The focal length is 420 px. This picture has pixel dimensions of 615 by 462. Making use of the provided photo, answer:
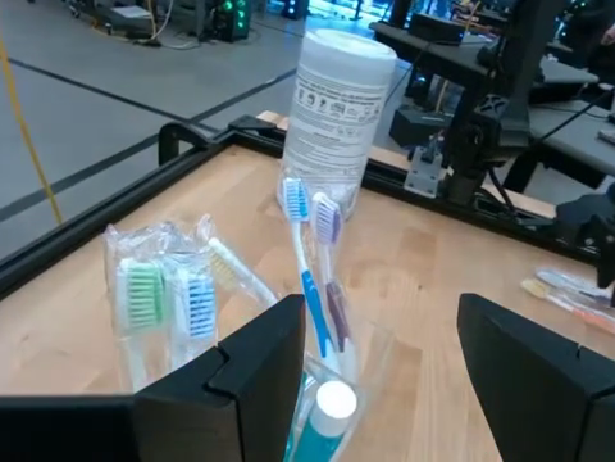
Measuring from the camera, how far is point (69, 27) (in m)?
3.801

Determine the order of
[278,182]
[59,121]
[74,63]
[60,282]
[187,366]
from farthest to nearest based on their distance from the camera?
[74,63] > [59,121] > [278,182] > [60,282] > [187,366]

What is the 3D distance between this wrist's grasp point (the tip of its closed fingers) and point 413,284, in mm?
372

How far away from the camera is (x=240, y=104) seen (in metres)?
3.108

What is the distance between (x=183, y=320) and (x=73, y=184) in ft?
6.782

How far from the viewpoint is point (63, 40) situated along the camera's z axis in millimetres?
3517

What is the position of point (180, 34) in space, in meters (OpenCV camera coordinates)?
(-1.294, -2.011, 4.361)

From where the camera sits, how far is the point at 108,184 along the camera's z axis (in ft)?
6.537

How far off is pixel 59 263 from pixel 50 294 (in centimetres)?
4.0

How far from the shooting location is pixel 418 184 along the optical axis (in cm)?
62.9

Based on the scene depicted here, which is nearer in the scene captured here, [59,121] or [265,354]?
[265,354]

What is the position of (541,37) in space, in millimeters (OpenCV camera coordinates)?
(284, -235, 481)

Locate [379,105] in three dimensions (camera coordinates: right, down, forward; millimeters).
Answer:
(81, -139, 457)

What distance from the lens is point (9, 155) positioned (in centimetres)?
202.6

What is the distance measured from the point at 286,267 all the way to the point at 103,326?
0.588 ft

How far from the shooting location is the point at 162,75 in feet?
10.866

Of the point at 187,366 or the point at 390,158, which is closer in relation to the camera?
the point at 187,366

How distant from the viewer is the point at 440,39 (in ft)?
3.403

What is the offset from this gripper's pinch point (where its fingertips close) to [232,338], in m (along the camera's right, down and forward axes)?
(-0.033, 0.000, -0.028)

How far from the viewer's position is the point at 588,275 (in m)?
0.546

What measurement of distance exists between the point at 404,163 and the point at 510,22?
27.7 cm

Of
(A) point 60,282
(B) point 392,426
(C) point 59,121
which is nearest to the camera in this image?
(B) point 392,426

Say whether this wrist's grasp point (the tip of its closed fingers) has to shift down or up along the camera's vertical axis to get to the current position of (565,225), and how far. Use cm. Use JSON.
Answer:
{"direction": "up", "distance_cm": 2.6}

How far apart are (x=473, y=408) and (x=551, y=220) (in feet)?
1.240

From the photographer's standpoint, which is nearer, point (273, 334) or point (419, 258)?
point (273, 334)

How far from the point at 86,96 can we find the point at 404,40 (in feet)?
7.759

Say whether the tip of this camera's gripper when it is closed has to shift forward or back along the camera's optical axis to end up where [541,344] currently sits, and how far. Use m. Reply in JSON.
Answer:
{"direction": "back", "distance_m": 0.037}
